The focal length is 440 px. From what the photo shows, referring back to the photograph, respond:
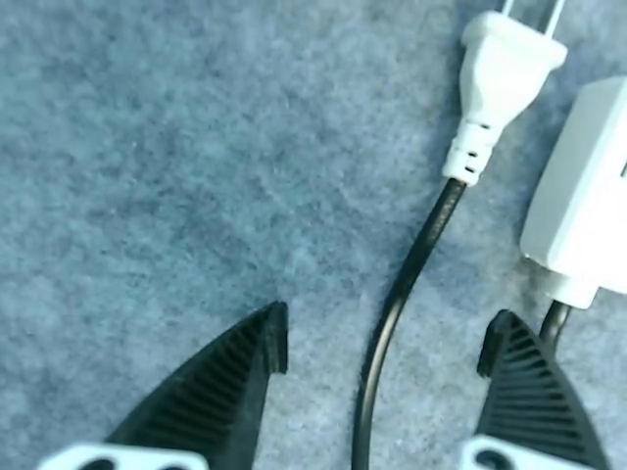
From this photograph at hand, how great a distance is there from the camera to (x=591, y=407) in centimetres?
13.4

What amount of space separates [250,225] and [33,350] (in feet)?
0.21

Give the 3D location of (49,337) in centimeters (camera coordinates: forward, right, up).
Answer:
(11.4, -7.1, -2.6)

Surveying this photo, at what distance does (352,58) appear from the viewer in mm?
113

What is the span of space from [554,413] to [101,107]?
0.12 m

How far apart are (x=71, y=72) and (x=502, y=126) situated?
0.346ft

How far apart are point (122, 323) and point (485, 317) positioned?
0.325ft

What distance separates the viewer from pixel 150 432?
0.08m

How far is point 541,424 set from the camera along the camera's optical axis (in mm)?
82

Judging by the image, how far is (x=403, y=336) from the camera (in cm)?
12.5

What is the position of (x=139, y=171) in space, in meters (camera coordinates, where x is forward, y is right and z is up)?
(0.111, -0.046, 0.016)

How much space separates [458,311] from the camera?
12.5cm

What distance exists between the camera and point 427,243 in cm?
11.8

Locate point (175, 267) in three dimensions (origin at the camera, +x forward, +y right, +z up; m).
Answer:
(0.115, -0.039, -0.008)

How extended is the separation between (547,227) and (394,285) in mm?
41

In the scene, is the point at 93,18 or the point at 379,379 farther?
the point at 379,379

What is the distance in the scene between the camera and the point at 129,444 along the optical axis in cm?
7.7

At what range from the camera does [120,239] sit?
0.370 feet

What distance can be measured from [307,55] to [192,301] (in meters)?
0.07
